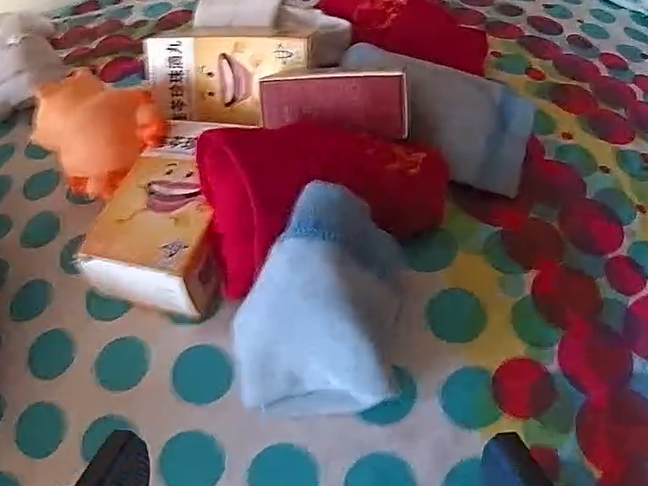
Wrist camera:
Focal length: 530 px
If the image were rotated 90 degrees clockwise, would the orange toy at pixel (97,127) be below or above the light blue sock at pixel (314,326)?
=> Above.
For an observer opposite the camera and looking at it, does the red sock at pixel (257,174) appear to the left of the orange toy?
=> Yes.
